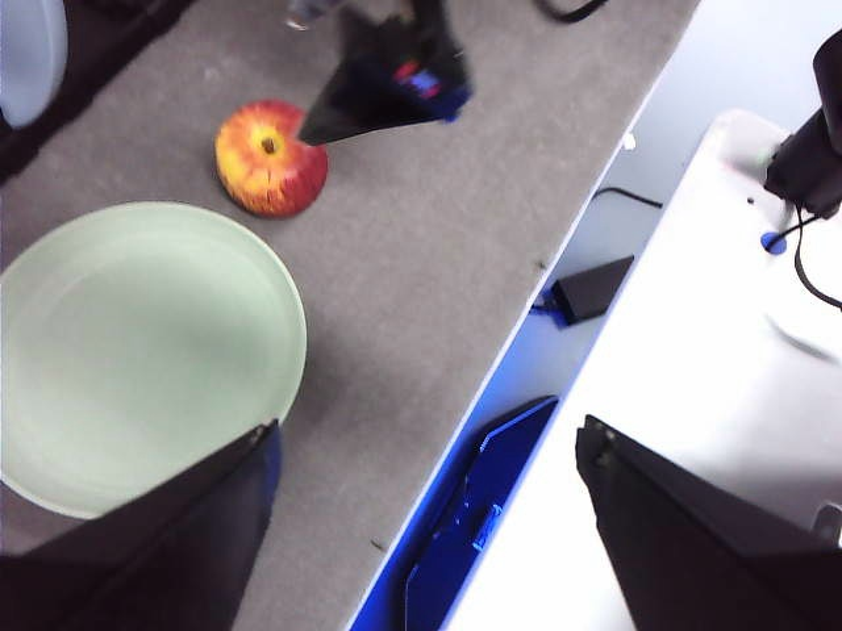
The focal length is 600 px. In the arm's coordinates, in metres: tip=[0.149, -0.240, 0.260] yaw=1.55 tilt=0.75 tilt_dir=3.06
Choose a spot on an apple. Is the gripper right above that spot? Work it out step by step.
Apple: pixel (272, 174)
Where the gripper would land: (411, 517)
Offset right in the image ≈ -0.090 m
Offset up in the image ≈ 0.200 m
Image right, in the arm's axes = (cos(yaw), sin(yaw)) = (cos(1.55), sin(1.55)) = (0.021, 1.000)
Image up, in the arm's axes = (-sin(yaw), cos(yaw)) = (-1.000, 0.021)
Move = offset right × image right + offset up × image up = -0.090 × (0.021, 1.000) + 0.200 × (-1.000, 0.021) = (-0.202, -0.086) m
Goal = tip + move = (0.149, -0.240) + (-0.202, -0.086) = (-0.053, -0.326) m
Length of the move = √((-0.202)² + (-0.086)²) = 0.220 m
Lined up (within 0.02 m)? 0.220 ≥ 0.02, so no
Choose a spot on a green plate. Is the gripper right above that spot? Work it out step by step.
Green plate: pixel (155, 334)
Where the gripper would land: (411, 517)
Offset right in the image ≈ -0.167 m
Offset up in the image ≈ 0.114 m
Image right, in the arm's axes = (cos(yaw), sin(yaw)) = (cos(1.55), sin(1.55)) = (0.021, 1.000)
Image up, in the arm's axes = (-sin(yaw), cos(yaw)) = (-1.000, 0.021)
Move = offset right × image right + offset up × image up = -0.167 × (0.021, 1.000) + 0.114 × (-1.000, 0.021) = (-0.118, -0.165) m
Goal = tip + move = (0.149, -0.240) + (-0.118, -0.165) = (0.031, -0.405) m
Length of the move = √((-0.118)² + (-0.165)²) = 0.203 m
Lined up (within 0.02 m)? 0.203 ≥ 0.02, so no
